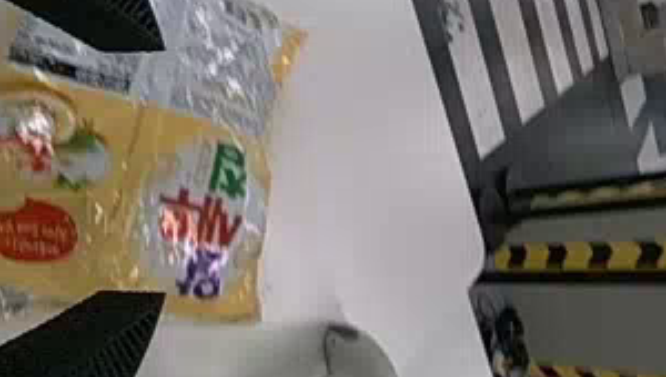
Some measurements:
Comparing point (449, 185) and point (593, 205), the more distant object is point (593, 205).
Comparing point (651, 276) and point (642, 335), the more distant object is point (642, 335).
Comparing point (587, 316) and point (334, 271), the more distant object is point (587, 316).
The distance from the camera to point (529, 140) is 3.12 m.
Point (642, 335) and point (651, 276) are 1.05 m apart.
